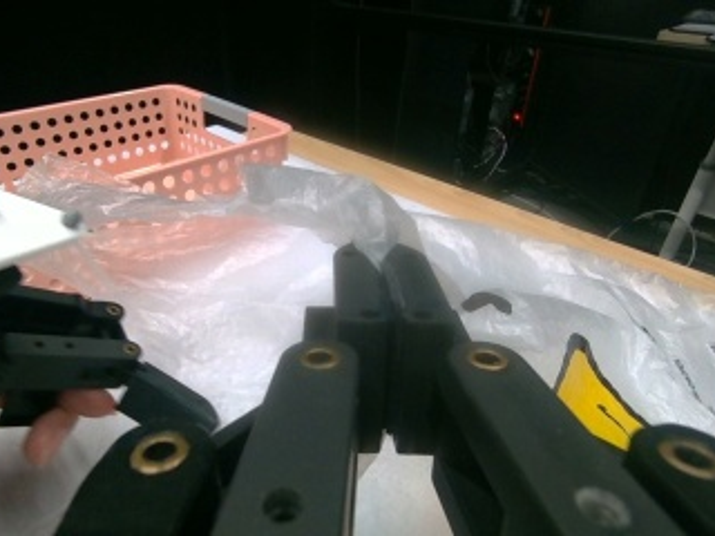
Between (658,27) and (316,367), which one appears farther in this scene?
(658,27)

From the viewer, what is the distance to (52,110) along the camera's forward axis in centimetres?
44.1

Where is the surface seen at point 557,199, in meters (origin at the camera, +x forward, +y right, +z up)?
(1.805, 0.729, 0.250)

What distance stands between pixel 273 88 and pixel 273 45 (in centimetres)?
12.3

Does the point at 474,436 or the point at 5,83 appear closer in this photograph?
the point at 474,436

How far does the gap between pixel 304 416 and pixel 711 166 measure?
1.62 meters

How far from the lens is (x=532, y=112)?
1.82 meters

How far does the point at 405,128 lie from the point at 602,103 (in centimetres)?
63.0

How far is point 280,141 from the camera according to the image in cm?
39.3

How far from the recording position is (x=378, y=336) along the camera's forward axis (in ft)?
0.27

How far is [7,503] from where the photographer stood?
21.0cm

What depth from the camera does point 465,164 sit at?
72.04 inches

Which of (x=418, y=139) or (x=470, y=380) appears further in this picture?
(x=418, y=139)

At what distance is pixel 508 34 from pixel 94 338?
3.404 feet

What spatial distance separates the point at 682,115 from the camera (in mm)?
1390

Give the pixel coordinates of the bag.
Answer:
(233, 291)

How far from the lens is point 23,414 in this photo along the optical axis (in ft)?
0.58

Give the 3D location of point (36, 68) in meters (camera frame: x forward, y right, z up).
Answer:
(1.001, -0.685, 0.428)
